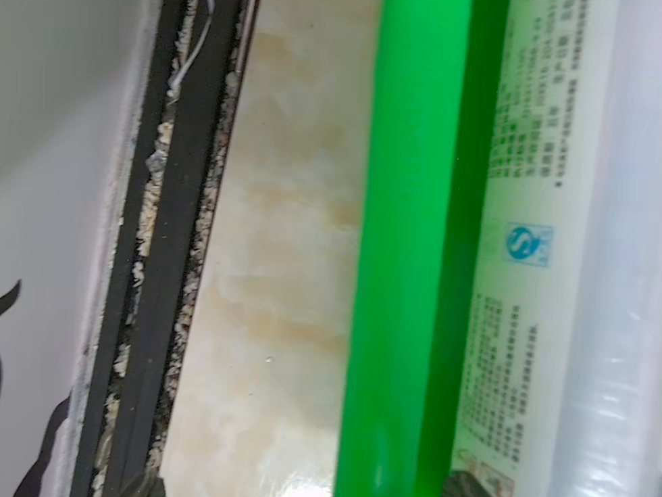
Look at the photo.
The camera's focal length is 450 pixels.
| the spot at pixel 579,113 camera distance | 10.1 cm |
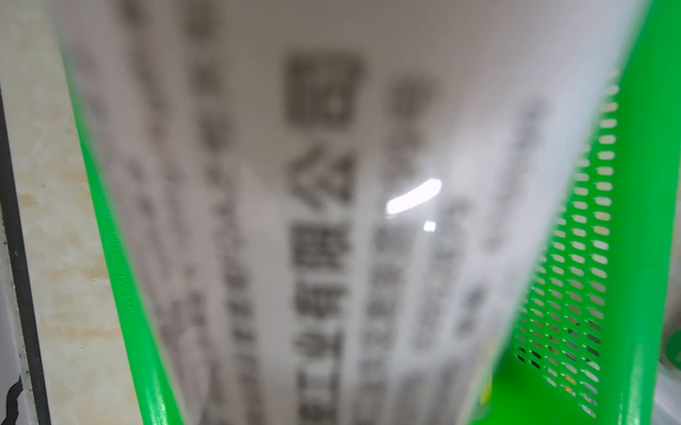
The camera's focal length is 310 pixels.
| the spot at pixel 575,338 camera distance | 19.1 cm |
